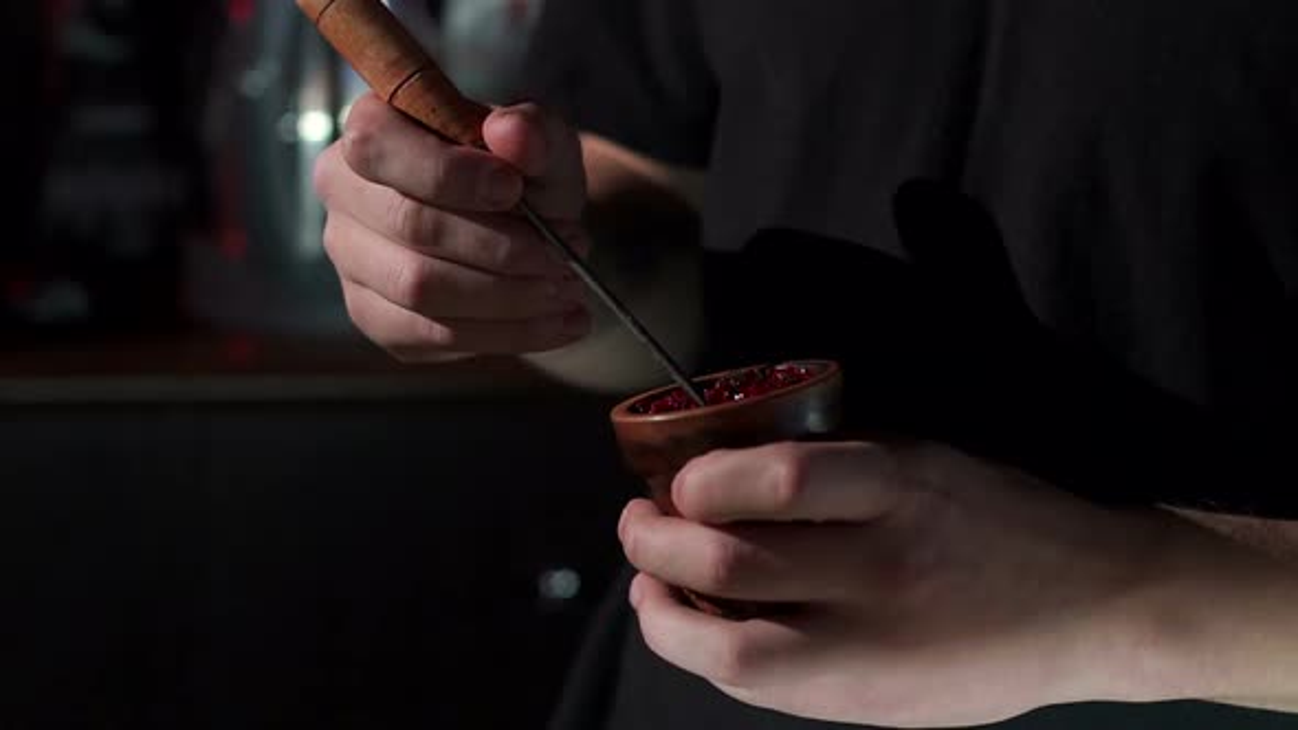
**open gripper how much for the brown ceramic bowl? Use centimeters.**
8cm

**Give me the depth of the metal skewer near 612,304. Use centimeters.**
80cm

